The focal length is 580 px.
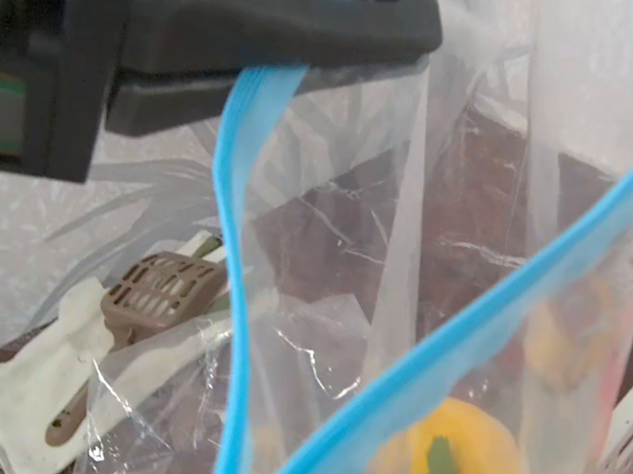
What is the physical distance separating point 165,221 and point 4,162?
0.537 metres

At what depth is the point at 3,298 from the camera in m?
0.595

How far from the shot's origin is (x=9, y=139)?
4.68 inches

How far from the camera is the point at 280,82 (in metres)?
0.122

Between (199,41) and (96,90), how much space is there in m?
0.021

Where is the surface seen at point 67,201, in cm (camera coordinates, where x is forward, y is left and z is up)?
(58.7, 24.0, 3.3)

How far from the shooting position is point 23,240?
0.581 m

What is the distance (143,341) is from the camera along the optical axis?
509mm

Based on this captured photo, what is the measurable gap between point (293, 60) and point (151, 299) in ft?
1.441

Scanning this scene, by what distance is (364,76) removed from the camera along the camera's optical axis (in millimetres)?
138

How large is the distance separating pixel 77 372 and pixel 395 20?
454mm

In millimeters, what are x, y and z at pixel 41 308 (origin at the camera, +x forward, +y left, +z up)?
(619, 278, -67)

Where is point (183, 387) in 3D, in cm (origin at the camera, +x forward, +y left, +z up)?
(47.9, 10.5, -11.2)

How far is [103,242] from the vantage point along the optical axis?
2.049 ft

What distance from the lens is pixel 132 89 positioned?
0.362ft

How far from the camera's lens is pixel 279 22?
0.353 ft

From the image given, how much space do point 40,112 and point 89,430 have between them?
0.401 metres
